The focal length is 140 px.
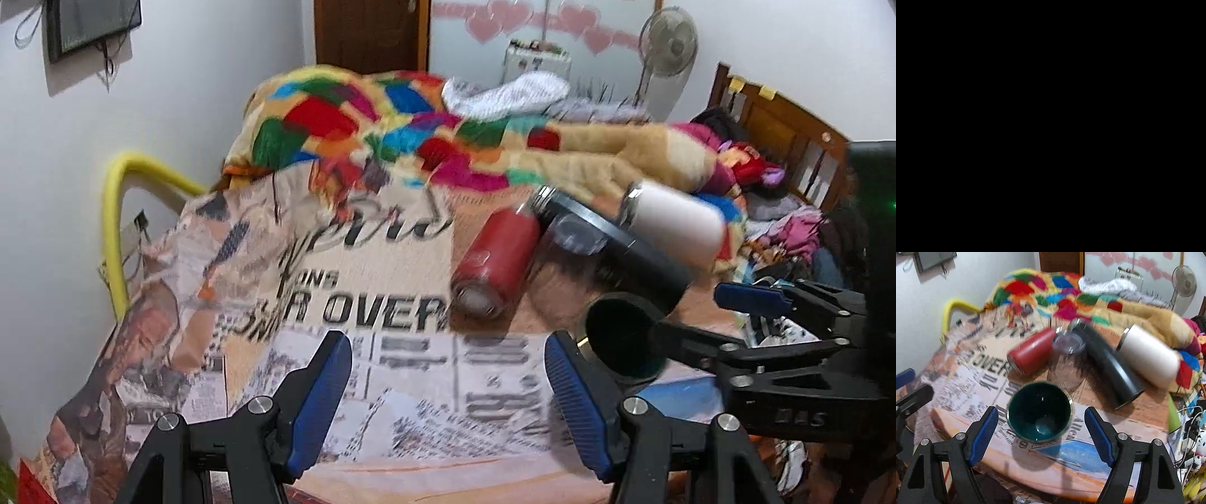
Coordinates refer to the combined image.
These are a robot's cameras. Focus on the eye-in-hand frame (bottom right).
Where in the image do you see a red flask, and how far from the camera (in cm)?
(1031, 354), 24.1 cm

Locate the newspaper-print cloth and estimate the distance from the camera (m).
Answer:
(983,369), 0.300 m

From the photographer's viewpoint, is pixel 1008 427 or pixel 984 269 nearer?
pixel 1008 427

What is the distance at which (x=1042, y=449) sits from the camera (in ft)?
0.647

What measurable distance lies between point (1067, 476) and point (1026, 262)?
2.768m

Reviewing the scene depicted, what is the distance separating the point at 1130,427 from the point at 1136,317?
52.3 centimetres

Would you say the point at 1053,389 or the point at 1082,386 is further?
the point at 1082,386

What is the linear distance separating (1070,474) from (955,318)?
152.9 centimetres

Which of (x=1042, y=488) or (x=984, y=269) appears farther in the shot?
(x=984, y=269)

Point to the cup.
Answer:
(1039, 411)

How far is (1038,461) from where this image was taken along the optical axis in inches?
7.32

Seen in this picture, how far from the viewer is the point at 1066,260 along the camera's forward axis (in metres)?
1.815

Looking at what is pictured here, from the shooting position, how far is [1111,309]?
58.9cm

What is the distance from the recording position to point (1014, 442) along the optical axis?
20.4 cm

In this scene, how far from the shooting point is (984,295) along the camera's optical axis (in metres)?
1.282

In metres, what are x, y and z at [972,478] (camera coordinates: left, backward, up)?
(0.035, -0.042, -0.047)

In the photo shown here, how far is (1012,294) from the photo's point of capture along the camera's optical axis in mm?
602

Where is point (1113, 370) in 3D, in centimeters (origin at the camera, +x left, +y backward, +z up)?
(-10.2, -20.3, 1.1)

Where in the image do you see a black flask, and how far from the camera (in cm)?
(1107, 365), 21.1 cm

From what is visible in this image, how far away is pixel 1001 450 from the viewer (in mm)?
197

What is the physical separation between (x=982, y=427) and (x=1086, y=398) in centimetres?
19.8

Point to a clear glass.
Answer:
[1067,358]
